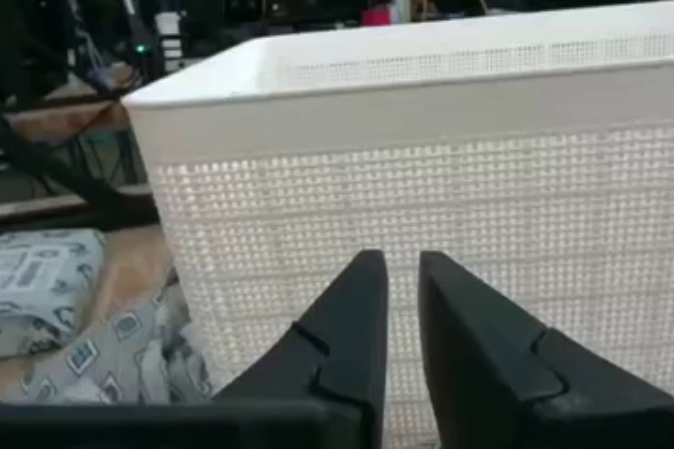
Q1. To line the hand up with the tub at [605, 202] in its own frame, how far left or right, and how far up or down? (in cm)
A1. 8.6 centimeters right / 3.5 centimeters down

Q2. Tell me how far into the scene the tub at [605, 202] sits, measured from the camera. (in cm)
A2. 23.6 centimeters

